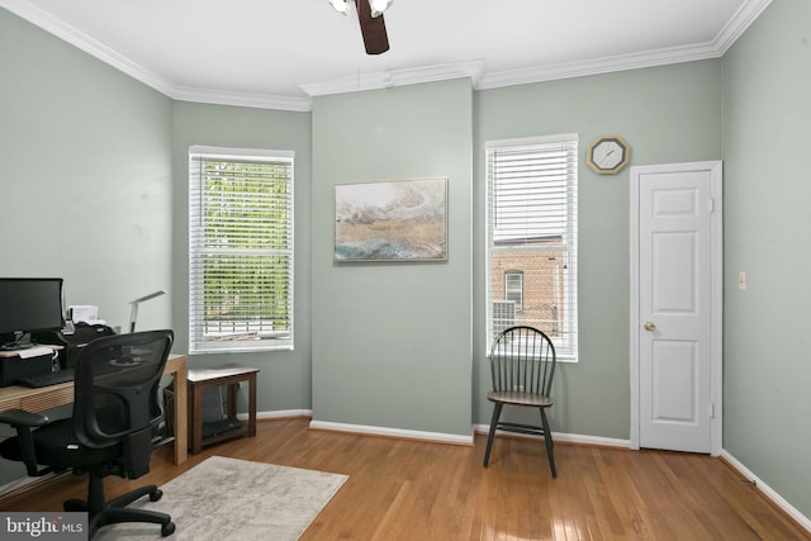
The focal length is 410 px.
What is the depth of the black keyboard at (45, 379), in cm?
225.6
